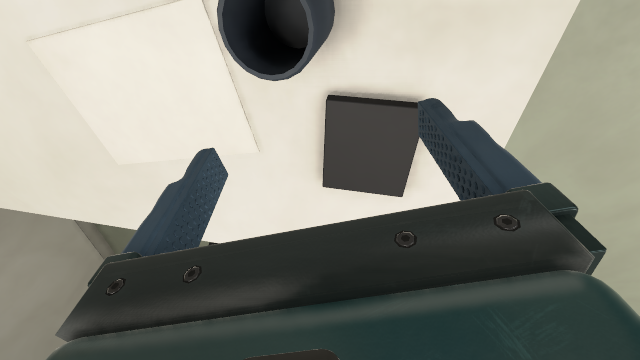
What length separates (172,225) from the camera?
107mm

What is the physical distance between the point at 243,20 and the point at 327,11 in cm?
8.4

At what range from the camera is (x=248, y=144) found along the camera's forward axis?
17.49 inches

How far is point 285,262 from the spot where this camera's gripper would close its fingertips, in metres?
0.098

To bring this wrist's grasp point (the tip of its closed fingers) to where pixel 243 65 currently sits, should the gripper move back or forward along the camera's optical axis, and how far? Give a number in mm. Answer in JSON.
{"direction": "forward", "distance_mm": 102}

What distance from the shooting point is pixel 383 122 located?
36.4cm

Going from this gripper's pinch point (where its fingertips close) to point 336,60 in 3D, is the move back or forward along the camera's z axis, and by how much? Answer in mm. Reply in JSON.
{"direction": "forward", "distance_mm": 195}

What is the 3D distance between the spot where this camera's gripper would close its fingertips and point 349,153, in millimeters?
256

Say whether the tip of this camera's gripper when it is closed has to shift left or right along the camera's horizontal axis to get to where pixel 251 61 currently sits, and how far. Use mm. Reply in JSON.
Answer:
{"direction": "left", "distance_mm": 64}

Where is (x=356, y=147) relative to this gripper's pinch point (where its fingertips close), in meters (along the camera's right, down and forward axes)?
(0.055, -0.025, 0.243)

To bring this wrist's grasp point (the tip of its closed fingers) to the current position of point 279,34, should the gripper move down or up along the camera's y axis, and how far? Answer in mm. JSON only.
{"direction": "up", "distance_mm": 156}

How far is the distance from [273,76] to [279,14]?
118mm

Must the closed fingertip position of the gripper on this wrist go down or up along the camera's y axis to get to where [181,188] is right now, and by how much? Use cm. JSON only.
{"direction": "down", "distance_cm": 2.6}

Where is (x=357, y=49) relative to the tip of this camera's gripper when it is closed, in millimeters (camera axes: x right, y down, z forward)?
(48, -138, 183)

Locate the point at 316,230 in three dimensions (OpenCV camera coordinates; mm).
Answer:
(-1, 12, 67)

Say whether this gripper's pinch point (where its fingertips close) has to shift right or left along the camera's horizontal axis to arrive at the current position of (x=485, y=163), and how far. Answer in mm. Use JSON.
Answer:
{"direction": "right", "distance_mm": 57}

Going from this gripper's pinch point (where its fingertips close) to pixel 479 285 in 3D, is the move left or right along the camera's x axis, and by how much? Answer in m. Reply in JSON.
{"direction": "right", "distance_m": 0.031}

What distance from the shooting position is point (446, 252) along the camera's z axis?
0.179 feet

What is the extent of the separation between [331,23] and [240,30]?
10.2 cm

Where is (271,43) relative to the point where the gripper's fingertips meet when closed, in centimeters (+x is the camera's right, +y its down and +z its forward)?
(-5.4, -13.7, 16.7)
